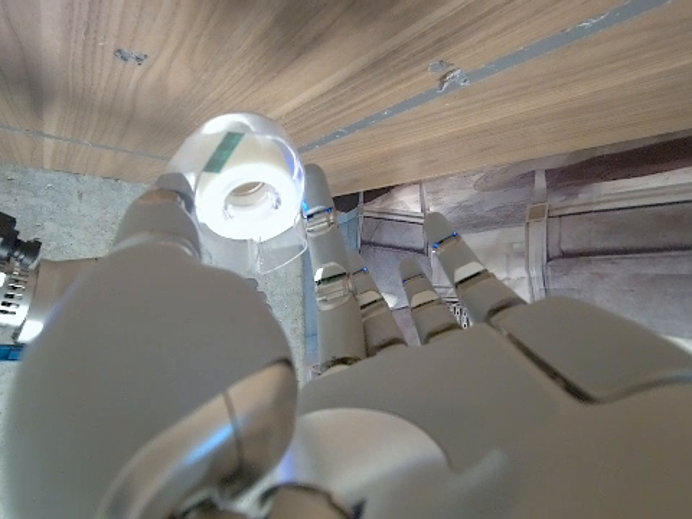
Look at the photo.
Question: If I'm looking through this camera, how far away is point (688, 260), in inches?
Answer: 13.6 inches

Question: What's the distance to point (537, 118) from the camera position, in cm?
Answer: 33.9 centimeters

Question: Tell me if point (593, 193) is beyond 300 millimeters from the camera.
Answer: yes

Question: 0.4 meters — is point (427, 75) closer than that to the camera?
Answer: yes

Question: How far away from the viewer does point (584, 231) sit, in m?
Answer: 0.416 meters

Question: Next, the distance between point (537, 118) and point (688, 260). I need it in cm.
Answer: 20.7 centimeters

